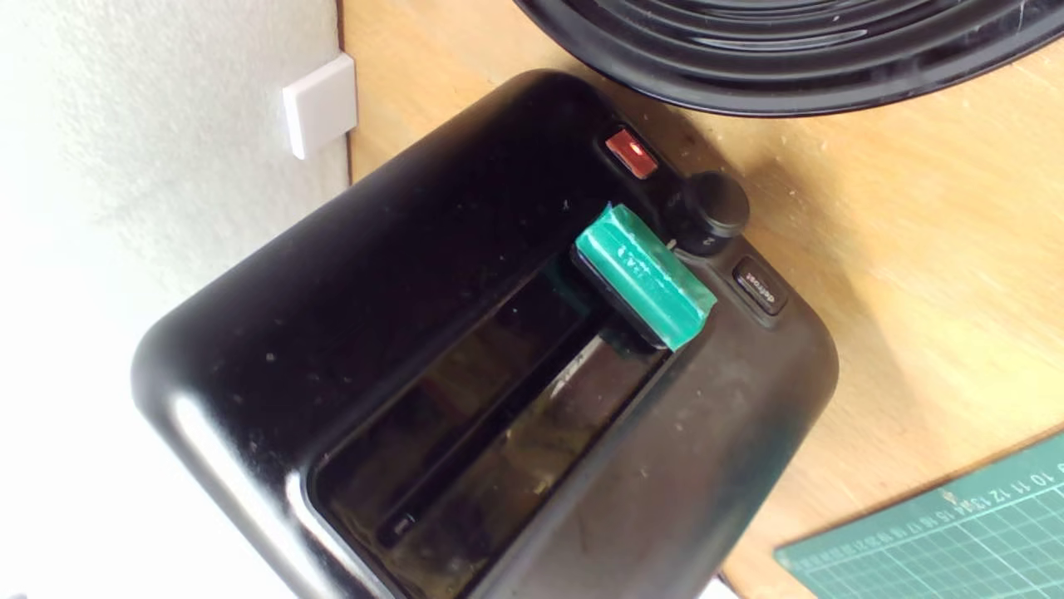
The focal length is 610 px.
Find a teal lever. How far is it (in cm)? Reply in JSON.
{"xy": [644, 277], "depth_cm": 21.7}
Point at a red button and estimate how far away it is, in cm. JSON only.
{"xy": [632, 151], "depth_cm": 26.1}
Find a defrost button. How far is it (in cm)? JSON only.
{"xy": [759, 286], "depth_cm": 25.7}
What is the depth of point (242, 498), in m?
0.183
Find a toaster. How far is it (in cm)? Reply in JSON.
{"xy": [416, 250], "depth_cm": 21.6}
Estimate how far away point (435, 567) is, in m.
0.182
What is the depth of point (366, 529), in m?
0.181
